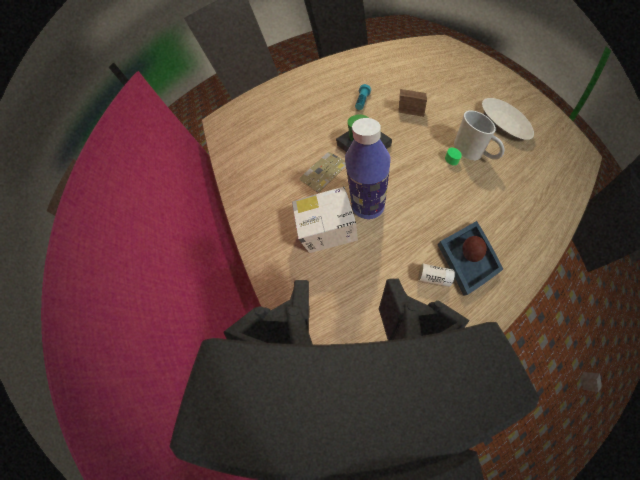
Q1. Should the gripper go up or down in the onboard camera view so it's aimed squarely at the mug?
a: up
b: down
A1. a

Q2. need to line up on the bottle, how much each way
a: 4.3 cm left, 3.9 cm down
b: 4.3 cm right, 3.9 cm up
c: 4.3 cm right, 3.9 cm down
d: 4.3 cm left, 3.9 cm up
A2. b

Q3. Tell me the along-axis distance from the gripper's tips to the box seen at x=325, y=220.
a: 9.2 cm
b: 17.6 cm
A3. b

Q4. Identify whether the end effector should move up or down in the wrist image to point at the cylinder seen at x=453, y=156.
a: up
b: down
A4. a

Q5. Ignoring left-right and up-down, how far ahead of the fingers along the gripper's axis is the tray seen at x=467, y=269?
a: 5.4 cm
b: 8.3 cm
c: 12.9 cm
A5. c

Q6. Question for the scene: gripper goes 5.2 cm ahead in its facing direction — is the battery still beyond it?
a: No
b: Yes
A6. b

Q7. In the approach direction, what's the distance between the fingertips and the bottle?
a: 100.3 cm
b: 15.5 cm
c: 28.8 cm
d: 53.8 cm
A7. b

